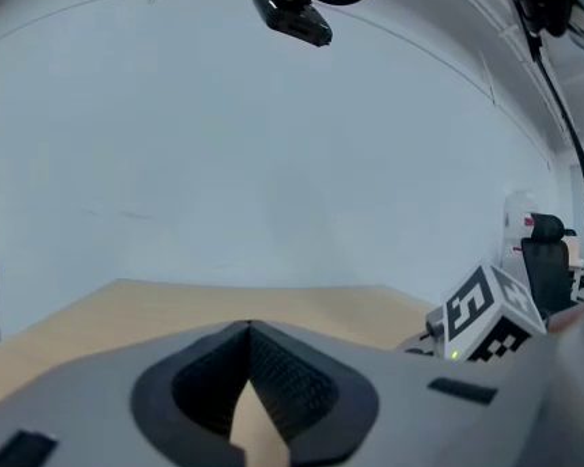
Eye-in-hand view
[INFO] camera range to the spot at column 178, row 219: 57.5 cm
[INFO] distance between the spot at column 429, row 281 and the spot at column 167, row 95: 135.4 cm
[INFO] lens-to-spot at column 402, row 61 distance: 83.4 cm
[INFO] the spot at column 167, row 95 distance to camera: 51.8 cm
